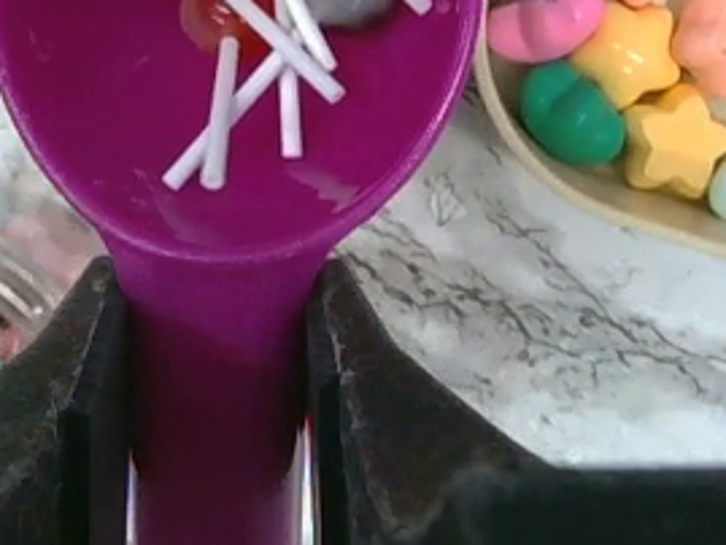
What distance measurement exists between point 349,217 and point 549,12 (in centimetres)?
10.6

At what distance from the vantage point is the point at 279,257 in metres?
0.120

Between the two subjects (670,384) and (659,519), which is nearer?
(659,519)

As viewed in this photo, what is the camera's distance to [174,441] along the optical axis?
132 millimetres

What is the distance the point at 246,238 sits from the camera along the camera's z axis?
0.400 feet

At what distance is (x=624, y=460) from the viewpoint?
259 millimetres

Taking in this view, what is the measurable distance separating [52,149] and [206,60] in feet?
0.090

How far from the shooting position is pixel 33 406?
9.2 cm

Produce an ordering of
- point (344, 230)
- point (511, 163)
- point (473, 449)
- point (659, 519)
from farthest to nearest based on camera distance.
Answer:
point (511, 163)
point (344, 230)
point (473, 449)
point (659, 519)

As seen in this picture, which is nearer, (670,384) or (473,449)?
(473,449)

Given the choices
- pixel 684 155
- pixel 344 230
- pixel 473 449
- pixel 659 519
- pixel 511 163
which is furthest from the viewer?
pixel 511 163

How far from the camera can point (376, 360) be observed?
10.6 cm

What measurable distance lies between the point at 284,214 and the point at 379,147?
14 millimetres

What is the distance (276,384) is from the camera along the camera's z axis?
13.1 cm

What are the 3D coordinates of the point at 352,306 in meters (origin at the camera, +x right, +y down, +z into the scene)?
(-0.001, 0.004, 0.123)

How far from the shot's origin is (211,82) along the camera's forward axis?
141mm

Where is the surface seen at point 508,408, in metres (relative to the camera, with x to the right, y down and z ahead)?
(0.034, 0.031, 0.258)

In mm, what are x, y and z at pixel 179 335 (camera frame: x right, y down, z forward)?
(-22, 7, 126)

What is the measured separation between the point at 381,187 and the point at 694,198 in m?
0.123

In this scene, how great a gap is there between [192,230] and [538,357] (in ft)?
0.480

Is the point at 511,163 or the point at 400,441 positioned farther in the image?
the point at 511,163

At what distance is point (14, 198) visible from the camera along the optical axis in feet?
0.830
